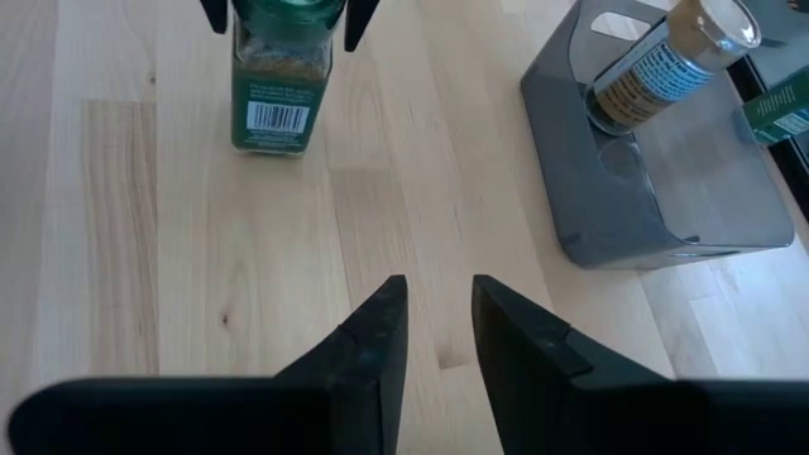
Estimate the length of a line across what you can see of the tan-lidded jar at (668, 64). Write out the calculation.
Real size ≈ 5.5 cm
Edge pixels: (646, 33), (689, 93)
Size in pixels = sqrt((689 - 646)^2 + (93 - 33)^2) = 74 px
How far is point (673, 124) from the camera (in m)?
0.362
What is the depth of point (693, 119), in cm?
34.3
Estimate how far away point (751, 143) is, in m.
0.301
